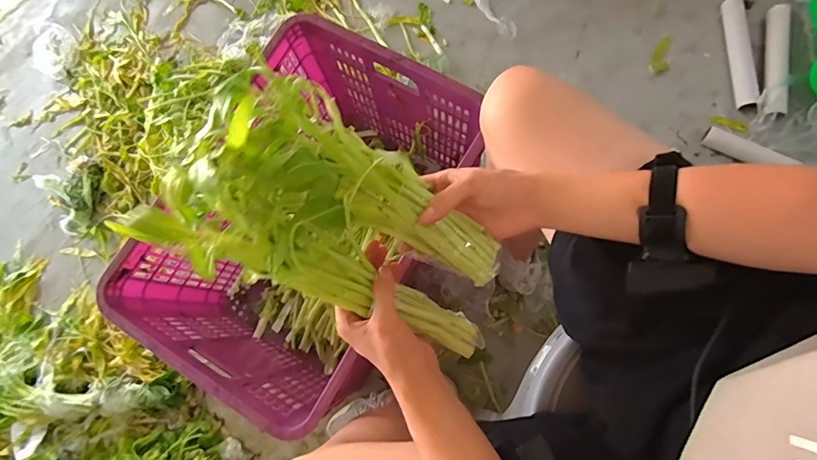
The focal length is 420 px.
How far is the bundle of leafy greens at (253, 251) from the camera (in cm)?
41.6
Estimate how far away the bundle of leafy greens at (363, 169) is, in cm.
42.0
